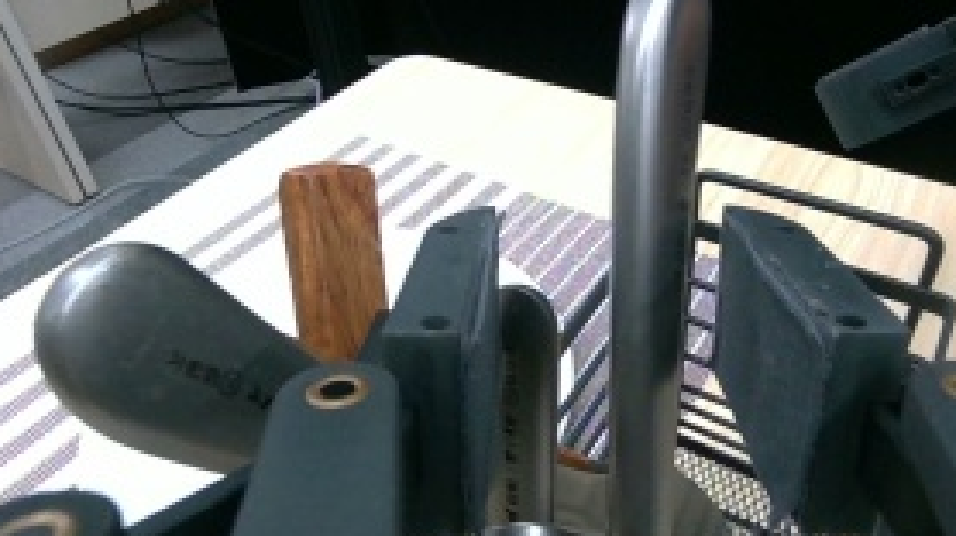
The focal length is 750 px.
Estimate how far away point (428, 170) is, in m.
0.475
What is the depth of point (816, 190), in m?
0.443
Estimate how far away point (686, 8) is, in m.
0.076
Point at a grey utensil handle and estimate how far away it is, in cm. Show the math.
Pixel: (159, 355)
Opposite edges: (110, 436), (211, 280)
Size in pixels = √((211 − 110)² + (436 − 280)²) = 186 px
True size ≈ 1.8 cm
Depth = focal length × true size ÷ size in pixels = 750 × 1.8 ÷ 186 = 7.3 cm
